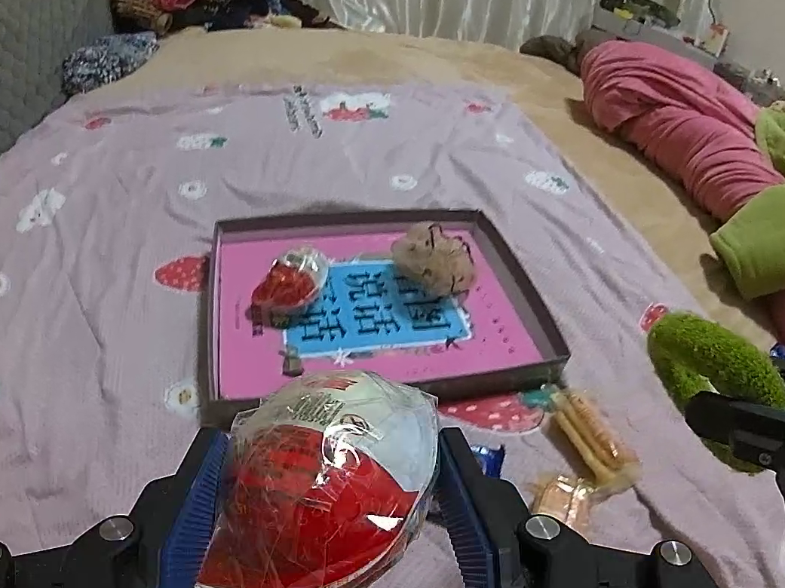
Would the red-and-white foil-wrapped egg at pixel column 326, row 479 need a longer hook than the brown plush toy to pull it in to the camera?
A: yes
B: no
B: no
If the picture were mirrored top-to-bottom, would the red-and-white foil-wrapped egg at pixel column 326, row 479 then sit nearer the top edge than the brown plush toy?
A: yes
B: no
A: yes
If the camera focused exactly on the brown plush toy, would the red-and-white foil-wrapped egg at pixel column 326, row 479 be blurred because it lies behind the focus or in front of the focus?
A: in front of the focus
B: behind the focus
A: in front of the focus
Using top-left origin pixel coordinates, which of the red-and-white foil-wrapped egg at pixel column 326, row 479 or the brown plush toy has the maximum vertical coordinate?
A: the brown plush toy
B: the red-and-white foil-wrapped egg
B: the red-and-white foil-wrapped egg
